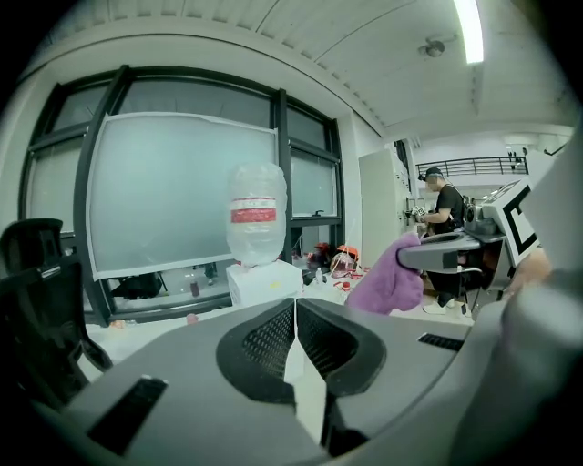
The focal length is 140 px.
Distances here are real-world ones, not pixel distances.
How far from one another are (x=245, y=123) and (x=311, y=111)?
100.4 centimetres

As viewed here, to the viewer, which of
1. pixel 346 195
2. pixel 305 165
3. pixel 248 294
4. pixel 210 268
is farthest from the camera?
pixel 346 195

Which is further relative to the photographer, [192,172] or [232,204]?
[192,172]

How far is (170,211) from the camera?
0.791m

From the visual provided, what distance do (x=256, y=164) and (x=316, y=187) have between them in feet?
3.939

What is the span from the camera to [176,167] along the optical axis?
0.776 meters

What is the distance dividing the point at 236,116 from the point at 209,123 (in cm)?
29.3

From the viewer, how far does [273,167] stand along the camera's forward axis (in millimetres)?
538

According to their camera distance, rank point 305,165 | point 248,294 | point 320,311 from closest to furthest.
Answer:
point 320,311, point 248,294, point 305,165

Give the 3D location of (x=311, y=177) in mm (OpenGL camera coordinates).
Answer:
(223, 652, -1535)

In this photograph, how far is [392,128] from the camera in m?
1.923

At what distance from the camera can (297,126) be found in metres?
1.442

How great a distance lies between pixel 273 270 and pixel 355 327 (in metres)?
0.559

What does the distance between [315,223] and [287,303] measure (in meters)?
1.457

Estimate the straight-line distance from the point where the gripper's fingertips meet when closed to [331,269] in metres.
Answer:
1.577

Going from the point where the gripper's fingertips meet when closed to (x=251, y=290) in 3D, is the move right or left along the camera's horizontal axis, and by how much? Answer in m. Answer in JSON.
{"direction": "left", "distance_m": 0.162}

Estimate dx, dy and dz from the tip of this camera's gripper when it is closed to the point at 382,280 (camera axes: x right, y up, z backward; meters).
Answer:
(0.115, -0.013, -0.054)

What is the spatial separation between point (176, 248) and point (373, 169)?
2.052 metres

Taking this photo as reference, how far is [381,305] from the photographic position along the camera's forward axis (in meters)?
0.164

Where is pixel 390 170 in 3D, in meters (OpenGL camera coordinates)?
(1.051, 0.671, -1.230)

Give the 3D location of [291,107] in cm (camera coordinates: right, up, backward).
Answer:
(-2.3, 155.3, -136.1)

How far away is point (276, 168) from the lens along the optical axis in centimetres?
55.0

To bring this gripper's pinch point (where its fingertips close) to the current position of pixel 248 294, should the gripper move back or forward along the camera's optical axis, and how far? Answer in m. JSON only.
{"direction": "forward", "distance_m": 0.366}

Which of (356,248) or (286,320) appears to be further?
(356,248)

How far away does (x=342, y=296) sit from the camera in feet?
3.590

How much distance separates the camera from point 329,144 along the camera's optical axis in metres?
1.749
